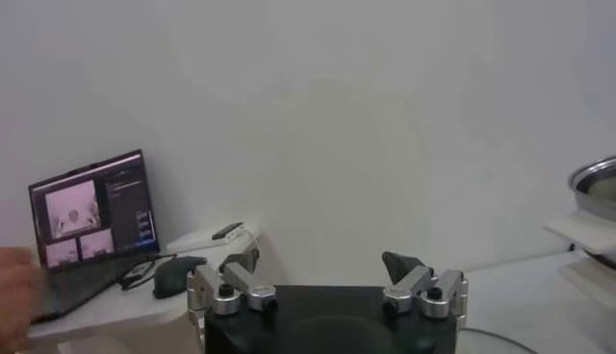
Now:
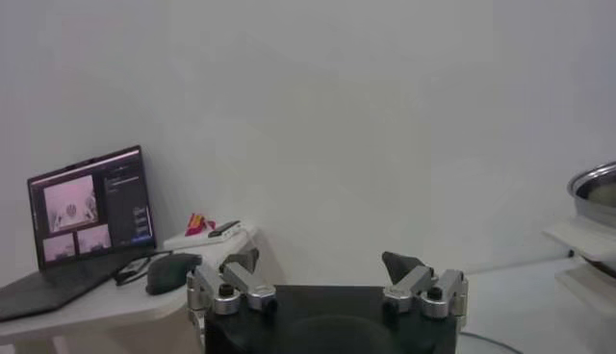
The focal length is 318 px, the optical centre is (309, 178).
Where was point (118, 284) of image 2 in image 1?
[124, 288]
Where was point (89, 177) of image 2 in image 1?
[91, 182]
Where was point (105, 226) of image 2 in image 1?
[108, 231]
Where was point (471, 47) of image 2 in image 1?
[468, 45]
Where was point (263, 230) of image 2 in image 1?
[265, 231]
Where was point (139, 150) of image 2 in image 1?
[140, 154]
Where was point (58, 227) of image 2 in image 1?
[60, 233]
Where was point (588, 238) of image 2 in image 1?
[589, 232]
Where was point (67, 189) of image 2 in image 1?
[69, 194]
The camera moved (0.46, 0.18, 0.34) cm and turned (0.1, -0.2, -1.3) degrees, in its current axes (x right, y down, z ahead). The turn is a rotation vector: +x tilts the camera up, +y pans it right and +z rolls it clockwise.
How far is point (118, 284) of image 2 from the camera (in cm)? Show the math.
Match in image 1: (124, 288)
Lens distortion: small
Corrected for the turn = (124, 288) rotated by (-0.1, 0.2, 1.3) degrees = (123, 284)
Shift in x = 123 − 118 = 5 px, too small to triangulate
Depth by eye ≈ 52.5 cm
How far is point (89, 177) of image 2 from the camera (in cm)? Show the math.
Match in image 1: (91, 182)
Lens distortion: small
Corrected for the turn = (91, 182) rotated by (-0.1, 0.2, 1.3) degrees = (93, 178)
Shift in x = 93 − 89 = 4 px, too small to triangulate
Depth by eye ≈ 78.5 cm
